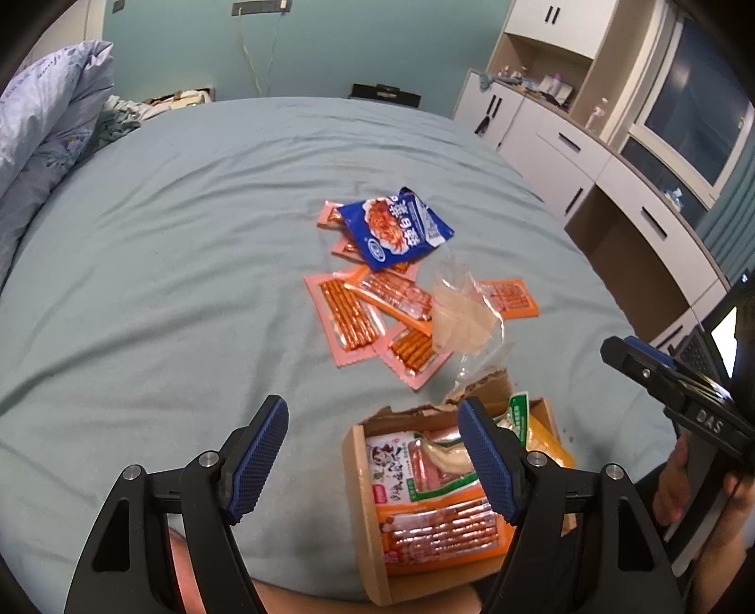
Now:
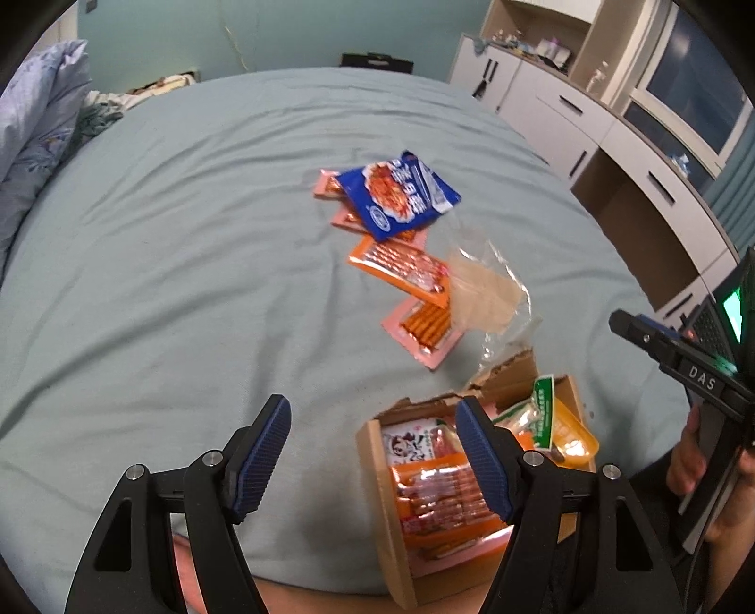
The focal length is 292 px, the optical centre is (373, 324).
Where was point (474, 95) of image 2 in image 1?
[477, 131]
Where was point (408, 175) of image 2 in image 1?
[405, 210]
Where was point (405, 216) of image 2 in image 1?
[400, 248]
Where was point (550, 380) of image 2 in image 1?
[524, 399]
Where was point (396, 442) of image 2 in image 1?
[376, 452]
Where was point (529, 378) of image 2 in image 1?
[504, 398]
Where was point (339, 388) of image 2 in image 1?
[330, 402]
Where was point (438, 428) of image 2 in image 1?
[415, 440]
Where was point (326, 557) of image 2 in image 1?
[307, 557]
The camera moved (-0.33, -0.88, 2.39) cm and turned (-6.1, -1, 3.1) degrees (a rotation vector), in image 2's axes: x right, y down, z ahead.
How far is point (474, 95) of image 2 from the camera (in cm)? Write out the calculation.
Match in image 1: (477, 131)
Lens distortion: too large to triangulate
Depth ≈ 123.3 cm
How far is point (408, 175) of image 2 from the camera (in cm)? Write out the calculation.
Match in image 1: (405, 210)
Lens distortion: too large to triangulate
Depth ≈ 32.5 cm
